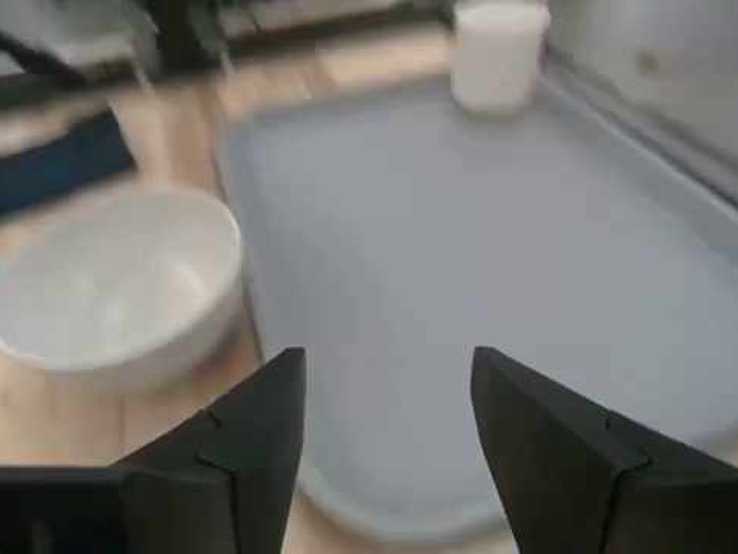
**Estimate the camera's range to the surface at (623, 300). Measure in centimetres. Just the number.**
35.2

**Calculate the distance from the white mug near (501, 56) to the surface at (366, 293). Measure in centimetres. Just the number.**
27.4

**Let me check the distance from the surface at (431, 79) to the surface at (623, 300). Measure in centimetres. Just the number.**
33.8

**How far from the camera would you say the surface at (366, 293) is (centimetres)? Just the number.**
36.4

